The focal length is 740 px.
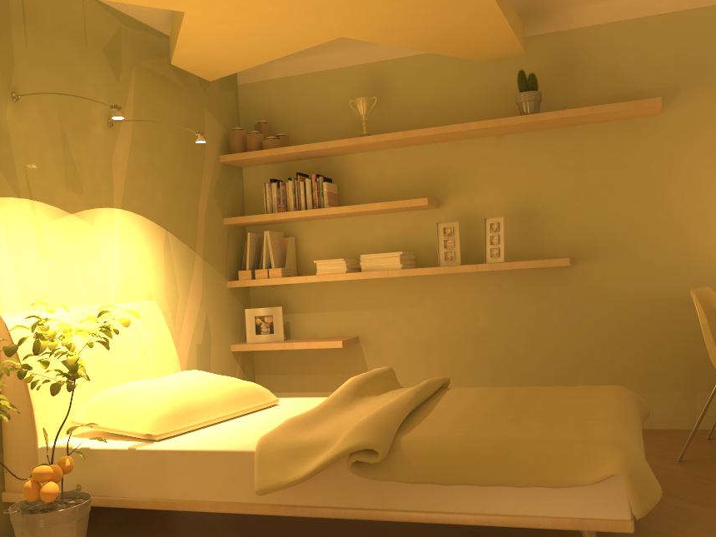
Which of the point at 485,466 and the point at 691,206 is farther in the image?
the point at 691,206

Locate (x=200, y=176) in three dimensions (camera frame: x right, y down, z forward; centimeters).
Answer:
(-95, -55, 443)

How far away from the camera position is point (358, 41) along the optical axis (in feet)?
14.8

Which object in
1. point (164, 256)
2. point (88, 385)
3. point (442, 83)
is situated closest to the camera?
point (88, 385)

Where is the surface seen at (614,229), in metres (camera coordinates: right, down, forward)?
(1.45, -0.22, 4.18)

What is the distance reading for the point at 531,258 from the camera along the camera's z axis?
4331mm

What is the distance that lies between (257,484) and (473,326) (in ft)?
7.59

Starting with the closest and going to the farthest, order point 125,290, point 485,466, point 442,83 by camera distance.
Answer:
1. point 485,466
2. point 125,290
3. point 442,83

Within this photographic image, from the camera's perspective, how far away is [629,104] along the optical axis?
152 inches

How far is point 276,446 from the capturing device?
95.9 inches

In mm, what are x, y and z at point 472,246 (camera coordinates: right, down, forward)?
(689, -136, 4445)

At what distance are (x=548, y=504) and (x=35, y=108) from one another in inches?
102

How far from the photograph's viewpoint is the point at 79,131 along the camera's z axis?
135 inches

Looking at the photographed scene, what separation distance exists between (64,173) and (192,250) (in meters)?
1.09

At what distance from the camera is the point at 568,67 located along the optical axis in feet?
13.9

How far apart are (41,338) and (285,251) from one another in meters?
2.34

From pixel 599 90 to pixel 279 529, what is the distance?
9.69 ft

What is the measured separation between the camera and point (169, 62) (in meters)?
4.19

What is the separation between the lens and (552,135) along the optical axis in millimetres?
4286

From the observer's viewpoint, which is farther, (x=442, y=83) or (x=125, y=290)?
(x=442, y=83)

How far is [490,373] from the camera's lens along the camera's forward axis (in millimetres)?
4418

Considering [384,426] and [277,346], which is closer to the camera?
[384,426]

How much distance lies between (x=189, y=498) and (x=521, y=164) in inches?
108
